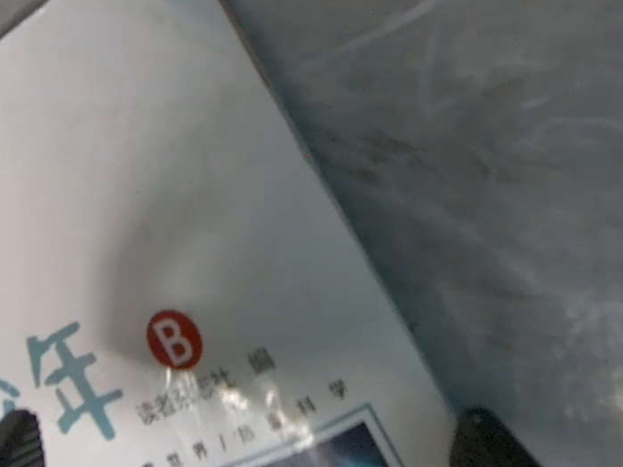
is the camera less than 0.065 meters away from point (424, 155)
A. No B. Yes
A. No
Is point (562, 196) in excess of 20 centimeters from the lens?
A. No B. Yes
A. No
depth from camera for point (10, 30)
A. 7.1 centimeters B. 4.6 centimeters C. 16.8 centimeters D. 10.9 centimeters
D. 10.9 centimeters
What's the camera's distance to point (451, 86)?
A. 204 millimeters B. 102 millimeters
B. 102 millimeters
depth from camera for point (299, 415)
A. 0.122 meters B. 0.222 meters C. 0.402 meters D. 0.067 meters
A. 0.122 meters
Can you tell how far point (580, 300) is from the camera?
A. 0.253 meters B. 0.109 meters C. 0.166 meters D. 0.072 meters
B. 0.109 meters
